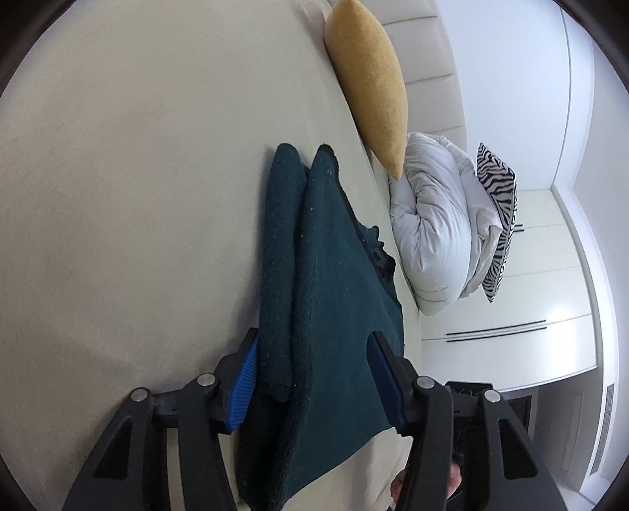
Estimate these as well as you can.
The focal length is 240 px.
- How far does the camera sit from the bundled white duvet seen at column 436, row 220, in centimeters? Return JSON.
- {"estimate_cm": 58.6}
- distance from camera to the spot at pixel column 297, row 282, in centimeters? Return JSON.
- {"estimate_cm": 13.3}
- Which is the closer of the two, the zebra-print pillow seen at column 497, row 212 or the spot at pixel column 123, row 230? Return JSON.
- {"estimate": "spot at pixel column 123, row 230"}
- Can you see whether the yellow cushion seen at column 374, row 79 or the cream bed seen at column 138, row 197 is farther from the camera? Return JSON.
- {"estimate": "yellow cushion"}
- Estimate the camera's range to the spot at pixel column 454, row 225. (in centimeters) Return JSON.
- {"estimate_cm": 58.1}
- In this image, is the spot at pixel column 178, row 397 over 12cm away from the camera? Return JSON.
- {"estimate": false}
